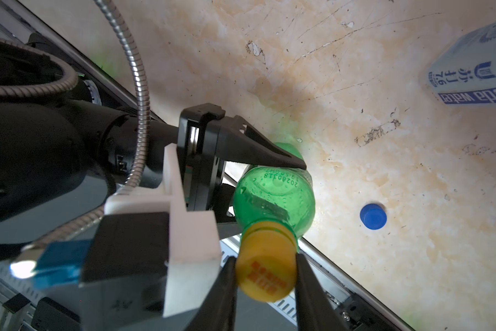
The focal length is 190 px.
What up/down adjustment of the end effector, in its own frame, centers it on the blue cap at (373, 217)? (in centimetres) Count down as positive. 9.3
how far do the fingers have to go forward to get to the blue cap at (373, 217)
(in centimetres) 14.0
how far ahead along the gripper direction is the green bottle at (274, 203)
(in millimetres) 38
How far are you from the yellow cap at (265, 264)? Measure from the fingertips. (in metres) 0.019
